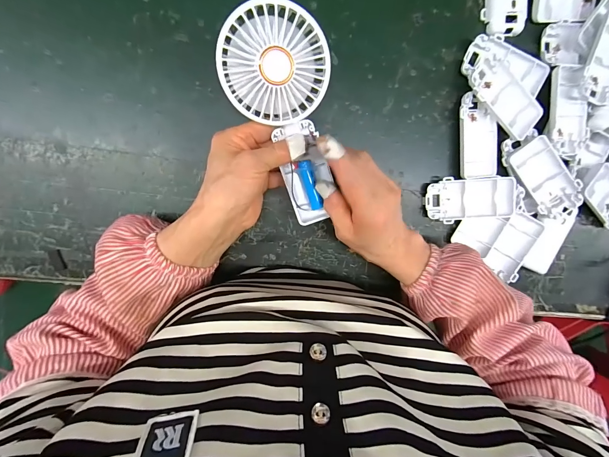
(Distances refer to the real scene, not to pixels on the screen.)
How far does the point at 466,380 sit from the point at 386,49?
1.063 ft

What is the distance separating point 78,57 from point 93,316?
25.0cm

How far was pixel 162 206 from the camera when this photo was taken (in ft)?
1.090

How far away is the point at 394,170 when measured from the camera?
34.0cm

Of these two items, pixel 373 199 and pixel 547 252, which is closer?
pixel 373 199

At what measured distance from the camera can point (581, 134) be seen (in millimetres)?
328

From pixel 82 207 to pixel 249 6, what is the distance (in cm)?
26.5

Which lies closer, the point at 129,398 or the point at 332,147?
the point at 129,398

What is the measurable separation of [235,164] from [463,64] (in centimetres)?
27.2

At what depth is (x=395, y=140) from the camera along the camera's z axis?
0.332 metres

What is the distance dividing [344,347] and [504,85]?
0.322m

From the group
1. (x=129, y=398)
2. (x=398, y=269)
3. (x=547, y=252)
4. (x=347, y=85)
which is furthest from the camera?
(x=547, y=252)

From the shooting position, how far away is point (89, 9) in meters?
0.294

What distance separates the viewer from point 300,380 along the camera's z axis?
198mm

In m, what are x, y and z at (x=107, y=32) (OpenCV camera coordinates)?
(-0.191, -0.191, 0.298)

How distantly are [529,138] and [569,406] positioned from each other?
268 millimetres

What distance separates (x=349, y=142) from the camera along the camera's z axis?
326 millimetres

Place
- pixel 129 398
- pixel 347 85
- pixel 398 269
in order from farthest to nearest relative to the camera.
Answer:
pixel 347 85
pixel 398 269
pixel 129 398

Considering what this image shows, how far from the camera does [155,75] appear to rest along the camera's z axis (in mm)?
308

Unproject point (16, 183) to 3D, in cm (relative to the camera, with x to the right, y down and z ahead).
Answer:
(-29.2, -4.6, 31.8)

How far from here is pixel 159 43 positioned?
304 mm

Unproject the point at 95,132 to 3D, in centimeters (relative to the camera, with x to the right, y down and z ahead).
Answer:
(-21.2, -9.8, 31.3)
